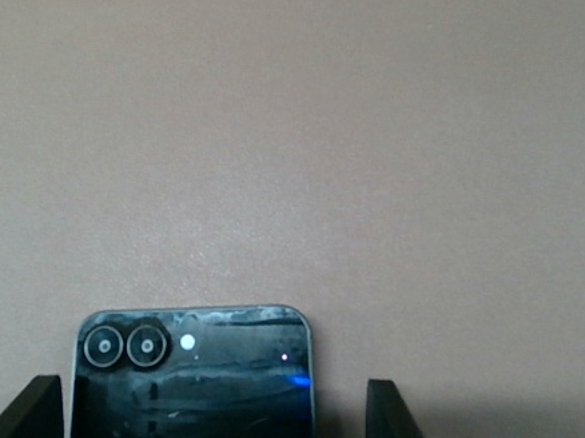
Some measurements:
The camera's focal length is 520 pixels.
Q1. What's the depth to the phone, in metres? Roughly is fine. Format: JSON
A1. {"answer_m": 0.15}

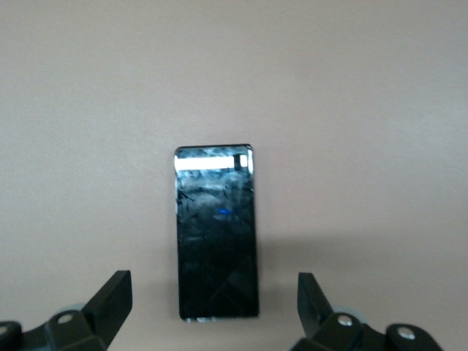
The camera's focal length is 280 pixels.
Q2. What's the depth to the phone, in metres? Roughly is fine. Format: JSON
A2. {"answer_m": 0.25}

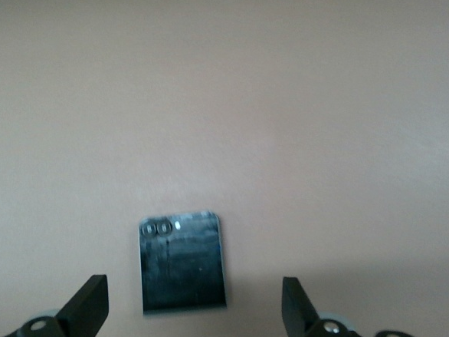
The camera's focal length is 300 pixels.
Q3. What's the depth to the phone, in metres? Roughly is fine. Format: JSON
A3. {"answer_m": 0.26}

